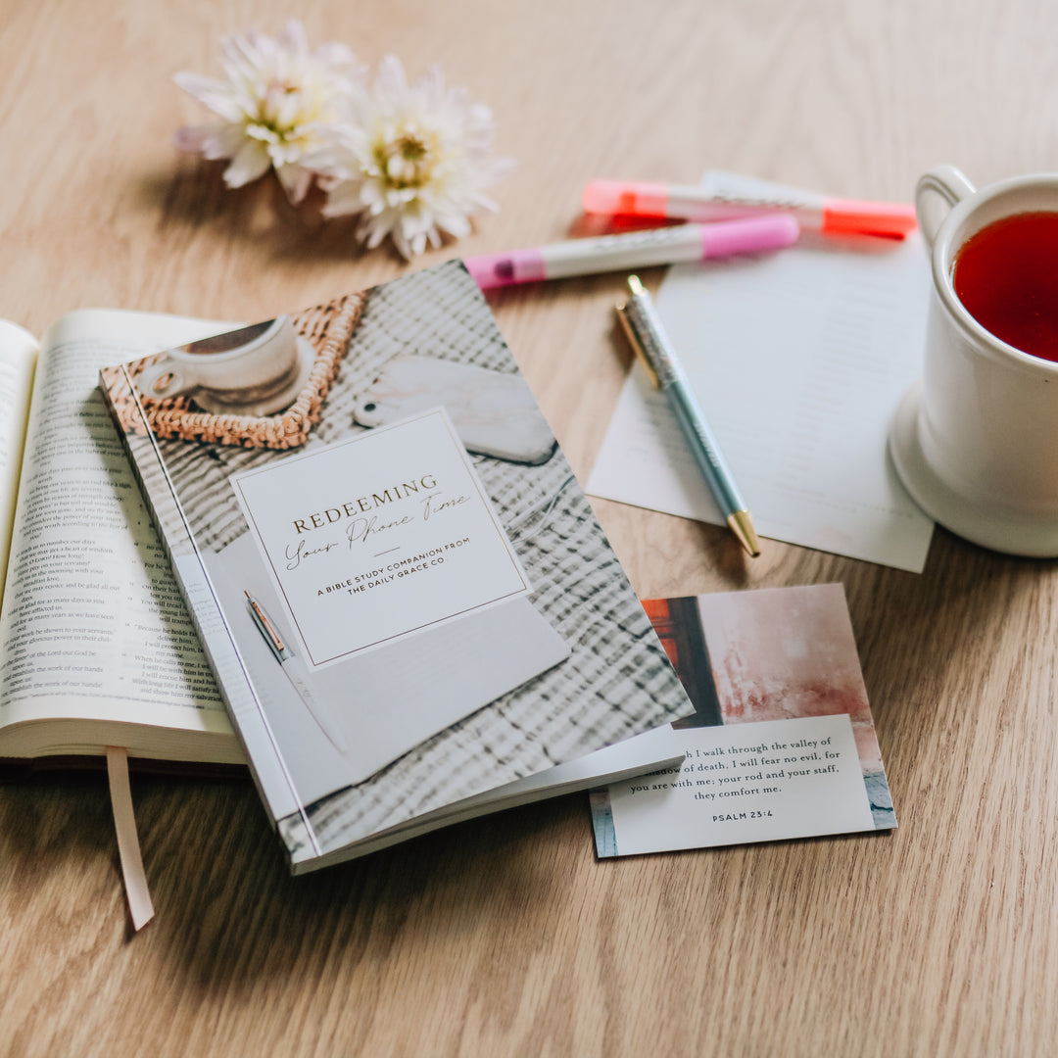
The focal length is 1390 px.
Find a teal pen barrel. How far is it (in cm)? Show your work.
Position in the image: (703, 447)
Endpoints: (672, 379), (735, 511)
Size in the image = sqrt((735 - 672)^2 + (511 - 379)^2) = 146 px
Actual size: about 5.5 cm
Distance from the camera = focal length * actual size / size in the image = 1390 * 5.5 / 146 = 52.4 cm
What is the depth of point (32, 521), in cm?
49.9
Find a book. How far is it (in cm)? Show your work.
Position in the image: (393, 566)
Endpoints: (240, 329), (537, 794)
Size in the image = sqrt((537 - 240)^2 + (794 - 329)^2) = 552 px
Actual size: about 19.2 cm
Distance from the camera = focal length * actual size / size in the image = 1390 * 19.2 / 552 = 48.3 cm
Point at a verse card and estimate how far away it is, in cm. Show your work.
Position in the image: (756, 728)
Endpoints: (674, 848), (843, 593)
Size in the image = sqrt((843 - 674)^2 + (848 - 593)^2) = 306 px
Actual size: about 10.7 cm
Distance from the camera = focal length * actual size / size in the image = 1390 * 10.7 / 306 = 48.6 cm
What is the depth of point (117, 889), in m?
0.466
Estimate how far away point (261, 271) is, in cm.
57.1
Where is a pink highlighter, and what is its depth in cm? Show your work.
Position in the image: (751, 206)
Endpoints: (583, 196), (916, 221)
Size in the image = sqrt((916 - 583)^2 + (221 - 196)^2) = 334 px
Actual size: about 13.9 cm
Distance from the camera = focal length * actual size / size in the image = 1390 * 13.9 / 334 = 57.8 cm
